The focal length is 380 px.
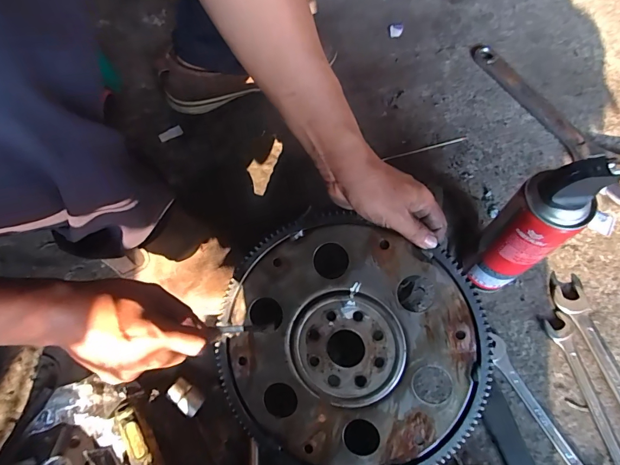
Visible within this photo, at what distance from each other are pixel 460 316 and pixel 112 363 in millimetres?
333

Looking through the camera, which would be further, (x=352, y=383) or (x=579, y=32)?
(x=579, y=32)

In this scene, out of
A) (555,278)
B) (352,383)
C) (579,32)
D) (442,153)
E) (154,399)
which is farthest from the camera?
(579,32)

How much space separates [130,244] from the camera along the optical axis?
0.356m

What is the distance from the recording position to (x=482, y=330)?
0.389 m

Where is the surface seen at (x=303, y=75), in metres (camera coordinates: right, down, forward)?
(-0.005, -0.137, 0.336)

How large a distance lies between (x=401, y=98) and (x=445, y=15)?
9.01 inches

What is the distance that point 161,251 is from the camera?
0.474 m

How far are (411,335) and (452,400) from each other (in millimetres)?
78

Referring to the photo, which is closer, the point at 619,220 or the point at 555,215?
the point at 555,215

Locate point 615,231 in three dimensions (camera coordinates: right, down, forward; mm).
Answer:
(439, -1, 538)

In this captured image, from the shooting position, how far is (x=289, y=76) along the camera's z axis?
33.8cm

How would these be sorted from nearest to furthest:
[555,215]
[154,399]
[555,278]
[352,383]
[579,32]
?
[555,215] → [352,383] → [154,399] → [555,278] → [579,32]

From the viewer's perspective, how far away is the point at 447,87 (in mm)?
658

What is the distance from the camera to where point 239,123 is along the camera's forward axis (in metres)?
0.634

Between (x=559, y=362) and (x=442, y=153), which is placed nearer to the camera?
(x=559, y=362)

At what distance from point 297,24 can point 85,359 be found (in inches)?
13.36

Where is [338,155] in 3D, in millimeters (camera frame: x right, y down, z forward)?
(27, -71, 354)

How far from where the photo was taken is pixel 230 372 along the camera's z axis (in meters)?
0.449

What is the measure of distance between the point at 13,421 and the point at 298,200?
1.451ft

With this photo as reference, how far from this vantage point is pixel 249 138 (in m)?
0.627

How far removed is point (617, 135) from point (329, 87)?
0.546 m

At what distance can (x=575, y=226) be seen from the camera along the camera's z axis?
13.15 inches
